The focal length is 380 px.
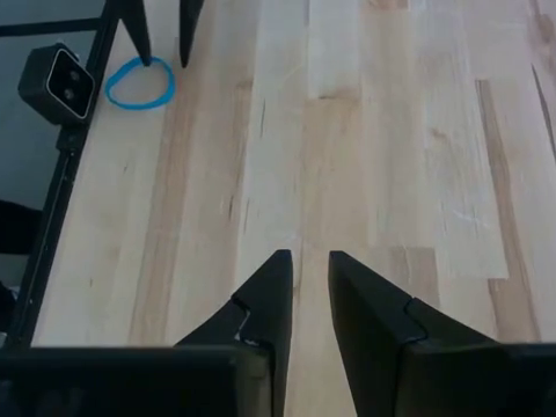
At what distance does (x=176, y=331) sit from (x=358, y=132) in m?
0.193

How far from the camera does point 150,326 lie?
25.4cm

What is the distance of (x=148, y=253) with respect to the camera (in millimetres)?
273

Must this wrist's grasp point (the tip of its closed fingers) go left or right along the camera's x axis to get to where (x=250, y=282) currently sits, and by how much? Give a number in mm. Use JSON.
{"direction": "left", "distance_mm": 18}

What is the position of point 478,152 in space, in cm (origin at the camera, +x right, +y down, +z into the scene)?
(14.4, -4.0, 26.7)

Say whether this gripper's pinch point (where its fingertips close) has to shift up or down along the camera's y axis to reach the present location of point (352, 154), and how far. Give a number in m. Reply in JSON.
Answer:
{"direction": "up", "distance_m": 0.058}

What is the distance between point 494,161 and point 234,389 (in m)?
0.280

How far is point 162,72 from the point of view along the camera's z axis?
13.14 inches

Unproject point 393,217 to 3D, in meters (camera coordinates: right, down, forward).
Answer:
(0.079, 0.006, 0.258)

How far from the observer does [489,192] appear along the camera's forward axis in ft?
0.837

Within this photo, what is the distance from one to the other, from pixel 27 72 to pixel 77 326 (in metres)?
0.192

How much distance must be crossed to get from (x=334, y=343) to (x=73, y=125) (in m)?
0.268

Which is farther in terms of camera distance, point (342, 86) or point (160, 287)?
point (342, 86)

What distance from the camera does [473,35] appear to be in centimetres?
30.5

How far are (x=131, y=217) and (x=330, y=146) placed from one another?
0.524 feet

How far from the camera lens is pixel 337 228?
0.856 ft

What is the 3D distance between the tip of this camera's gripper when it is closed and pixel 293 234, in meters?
0.154

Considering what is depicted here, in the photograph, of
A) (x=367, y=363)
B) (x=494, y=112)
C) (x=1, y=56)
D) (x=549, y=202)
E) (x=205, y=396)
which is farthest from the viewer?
(x=1, y=56)

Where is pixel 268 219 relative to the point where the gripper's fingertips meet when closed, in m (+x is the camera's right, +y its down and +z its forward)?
(-0.019, -0.010, 0.161)

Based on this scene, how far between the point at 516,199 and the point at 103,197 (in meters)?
0.300

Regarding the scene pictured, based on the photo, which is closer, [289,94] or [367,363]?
[367,363]

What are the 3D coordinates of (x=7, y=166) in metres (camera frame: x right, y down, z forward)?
(-0.951, -0.149, 1.322)

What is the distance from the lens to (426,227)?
0.253 meters

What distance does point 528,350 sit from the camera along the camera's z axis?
0.117 feet

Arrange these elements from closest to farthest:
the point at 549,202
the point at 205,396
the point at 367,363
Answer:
the point at 205,396 < the point at 367,363 < the point at 549,202

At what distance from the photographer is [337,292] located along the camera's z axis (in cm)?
9.4

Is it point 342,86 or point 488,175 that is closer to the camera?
point 488,175
